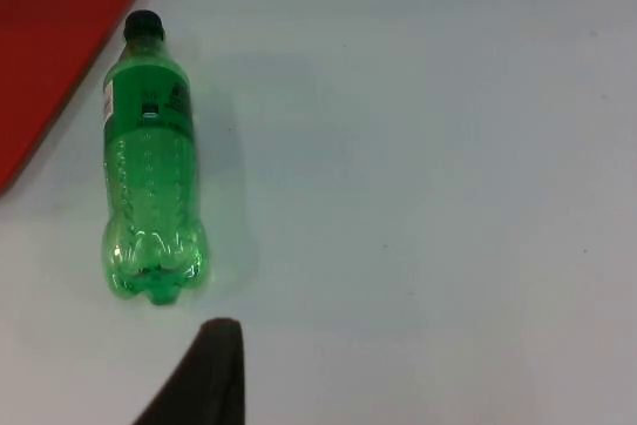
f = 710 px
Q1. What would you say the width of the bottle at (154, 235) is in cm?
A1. 5.7 centimeters

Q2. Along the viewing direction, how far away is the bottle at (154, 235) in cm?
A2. 42.2 centimeters

